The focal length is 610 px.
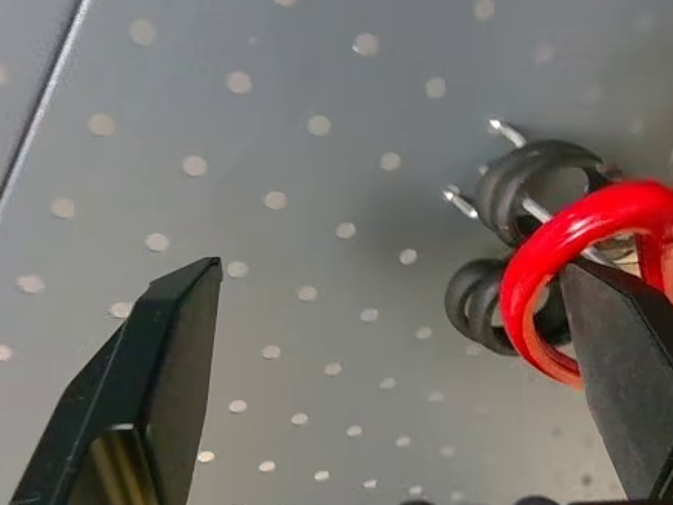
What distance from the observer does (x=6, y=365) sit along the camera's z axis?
179 mm

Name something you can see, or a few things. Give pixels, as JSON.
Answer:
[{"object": "red scissors handles", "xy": [609, 253]}]

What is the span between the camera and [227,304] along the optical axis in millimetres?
189

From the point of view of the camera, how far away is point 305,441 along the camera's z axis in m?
0.227

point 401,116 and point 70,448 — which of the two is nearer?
point 70,448

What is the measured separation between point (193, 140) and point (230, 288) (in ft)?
0.156

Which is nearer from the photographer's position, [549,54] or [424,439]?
[549,54]

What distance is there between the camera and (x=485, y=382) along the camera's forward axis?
9.46 inches

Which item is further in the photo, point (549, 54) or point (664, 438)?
point (549, 54)

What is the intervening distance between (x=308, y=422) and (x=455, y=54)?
137mm

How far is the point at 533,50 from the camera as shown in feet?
0.581

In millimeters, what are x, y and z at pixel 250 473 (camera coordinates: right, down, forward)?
(-32, 83, 227)

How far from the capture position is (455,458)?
0.258m

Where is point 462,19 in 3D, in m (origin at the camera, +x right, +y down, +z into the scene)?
(0.035, -0.065, 0.167)

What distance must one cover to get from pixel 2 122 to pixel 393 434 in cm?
17.1

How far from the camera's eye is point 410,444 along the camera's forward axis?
245mm

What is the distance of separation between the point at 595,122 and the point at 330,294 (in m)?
0.104

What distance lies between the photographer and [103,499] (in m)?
0.082
